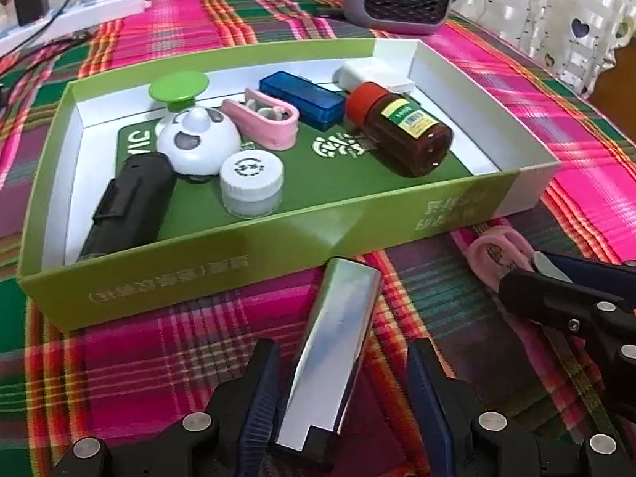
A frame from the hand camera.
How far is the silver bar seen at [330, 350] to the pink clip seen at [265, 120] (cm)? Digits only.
11.8
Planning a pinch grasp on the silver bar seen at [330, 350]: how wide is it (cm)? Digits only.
2.0
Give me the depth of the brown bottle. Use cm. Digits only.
17.4
